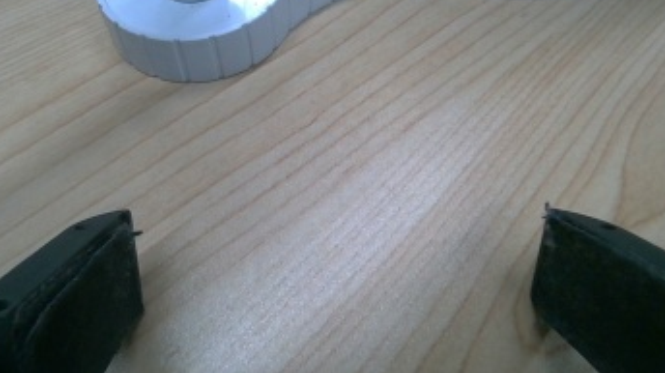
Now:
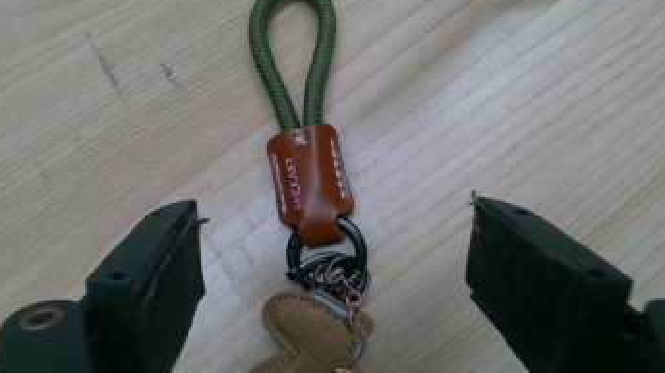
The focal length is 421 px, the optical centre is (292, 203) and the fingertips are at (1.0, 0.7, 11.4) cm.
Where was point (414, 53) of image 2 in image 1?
[33, 154]
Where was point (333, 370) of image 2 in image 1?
out of view
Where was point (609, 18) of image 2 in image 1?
[286, 105]
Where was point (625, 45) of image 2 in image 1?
[303, 135]
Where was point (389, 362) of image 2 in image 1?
out of view
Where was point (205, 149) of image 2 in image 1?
out of view
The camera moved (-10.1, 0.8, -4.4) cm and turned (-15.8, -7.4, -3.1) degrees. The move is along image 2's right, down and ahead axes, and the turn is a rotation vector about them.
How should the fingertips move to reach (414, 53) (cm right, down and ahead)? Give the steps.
Same point in image 1: (33, 154)
Lens distortion: small
Corrected for the turn = (33, 154) rotated by (15.8, 7.4, 3.1) degrees = (93, 24)
Parallax in x = 93 − 414 = -321 px
Pixels from centre = 93 − 292 = -199 px
Depth = (focal length × move right − pixels from centre × move ahead) / parallax = (421 × (-10.1) − (-199) × (-4.4)) / (-321) = (-4252.1 − 875.6) / (-321) = -5127.7 / (-321) = 16.0 cm
Right of the camera = (x − centre x) × depth / focal length = (414 − 292) × 16.0 / 421 = 4.6 cm
Down from the camera = (y − centre y) × depth / focal length = (53 − 203) × 16.0 / 421 = -5.7 cm
From the fingertips = (right, down, depth) − fingertips = (4.6, -5.7, 16.0) − (1.0, 0.7, 11.4) = (3.6, -6.4, 4.6) cm
Would closing now pinch that exact spot? no
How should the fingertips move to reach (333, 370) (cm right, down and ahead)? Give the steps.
Same point in image 1: out of view, so can't triangulate
Estimated depth ≈ 13.3 cm
Right of the camera = (x − centre x) × depth / focal length = (333 − 292) × 13.3 / 421 = 1.3 cm
Down from the camera = (y − centre y) × depth / focal length = (370 − 203) × 13.3 / 421 = 5.3 cm
From the fingertips = (right, down, depth) − fingertips = (1.3, 5.3, 13.3) − (1.0, 0.7, 11.4) = (0.3, 4.6, 1.9) cm
Would closing now pinch that exact spot? no
